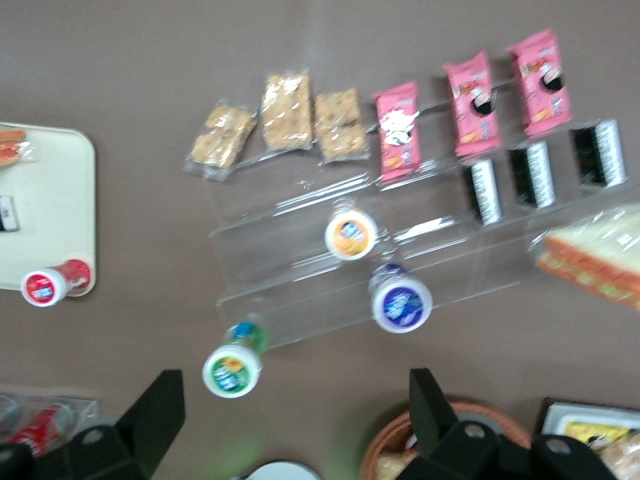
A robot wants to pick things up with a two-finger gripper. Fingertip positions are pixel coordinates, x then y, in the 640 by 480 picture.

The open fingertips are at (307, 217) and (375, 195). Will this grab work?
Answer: No

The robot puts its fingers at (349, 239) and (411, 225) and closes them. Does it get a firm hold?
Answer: No

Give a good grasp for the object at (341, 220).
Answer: [[318, 238], [380, 224]]

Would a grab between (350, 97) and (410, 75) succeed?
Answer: No

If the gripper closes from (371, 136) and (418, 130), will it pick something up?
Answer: Yes

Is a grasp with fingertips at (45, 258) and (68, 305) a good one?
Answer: Yes

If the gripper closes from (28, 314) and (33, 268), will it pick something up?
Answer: No

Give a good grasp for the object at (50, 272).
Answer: [[43, 261], [66, 304]]

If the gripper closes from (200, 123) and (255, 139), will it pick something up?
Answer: Yes

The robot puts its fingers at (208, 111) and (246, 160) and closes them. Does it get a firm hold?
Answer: Yes

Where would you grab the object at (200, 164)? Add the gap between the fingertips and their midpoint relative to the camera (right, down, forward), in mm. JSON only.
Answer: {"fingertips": [[198, 125], [249, 152]], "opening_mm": 85, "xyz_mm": [-149, -151, 571]}

